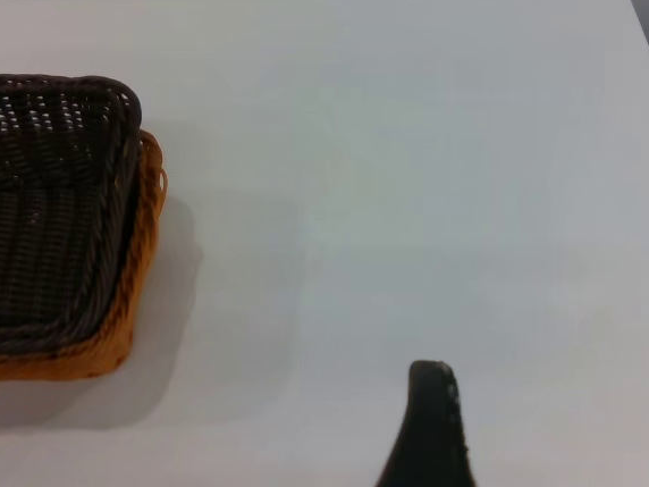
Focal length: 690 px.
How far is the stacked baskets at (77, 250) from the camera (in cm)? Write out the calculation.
Real span: about 22.7 cm
Edge pixels: (77, 77), (77, 378)
Apparent span = 378 - 77 = 301 px
Distance from the camera = focal length * real span / apparent span = 690 * 22.7 / 301 = 52.0 cm
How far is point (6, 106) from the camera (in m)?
0.543
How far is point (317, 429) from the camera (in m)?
0.478
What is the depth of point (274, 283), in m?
0.541
